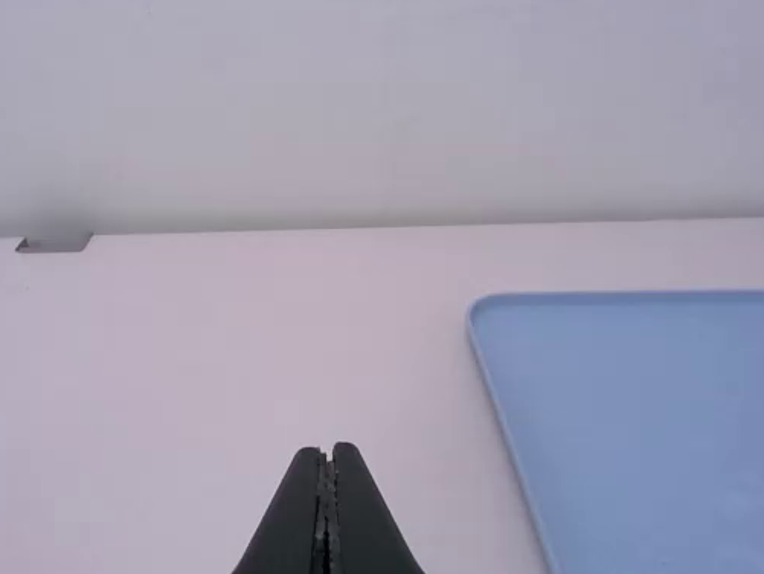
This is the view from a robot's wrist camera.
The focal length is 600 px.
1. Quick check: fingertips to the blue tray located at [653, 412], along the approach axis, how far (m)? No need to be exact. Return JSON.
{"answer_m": 0.22}
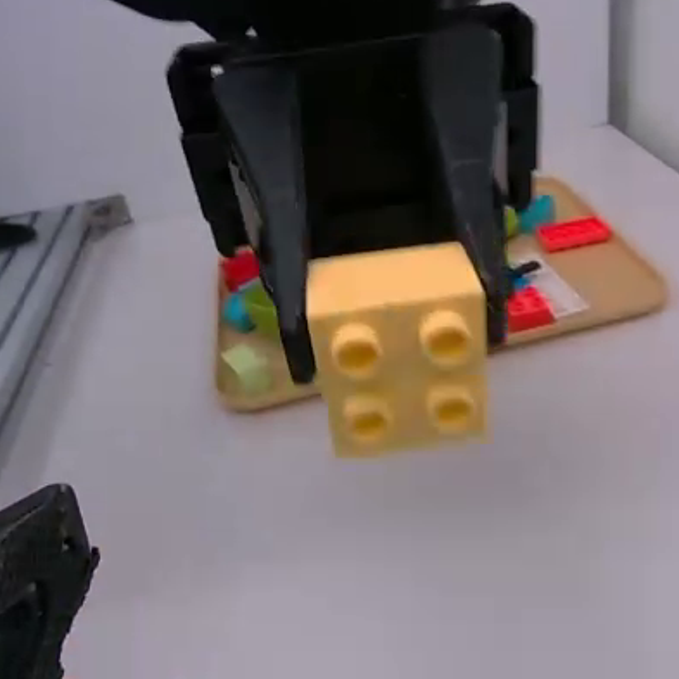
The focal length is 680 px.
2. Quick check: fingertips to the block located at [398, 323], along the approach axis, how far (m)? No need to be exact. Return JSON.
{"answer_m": 0.03}
